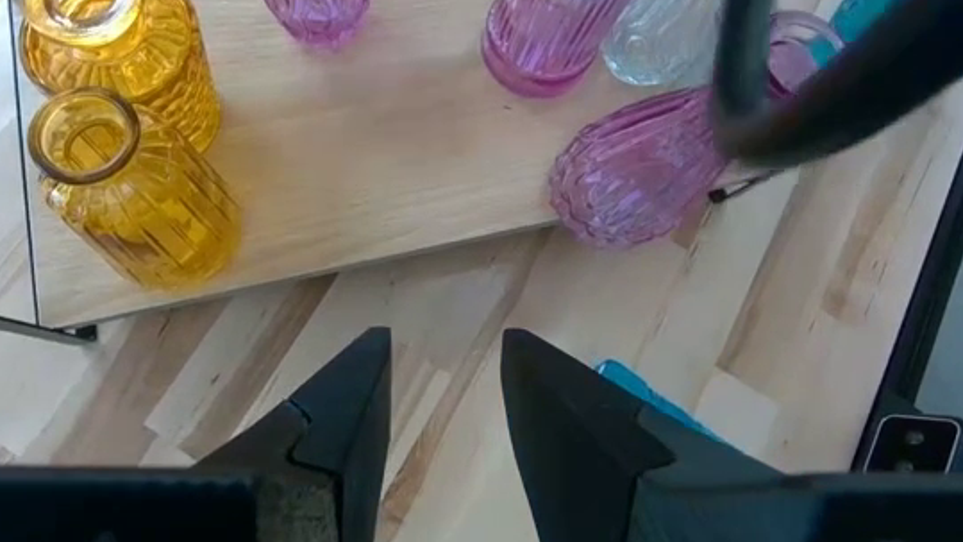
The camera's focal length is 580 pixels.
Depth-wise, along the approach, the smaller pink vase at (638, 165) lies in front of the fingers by 15.6 cm.
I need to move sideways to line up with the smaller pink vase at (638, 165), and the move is 9.3 cm right.
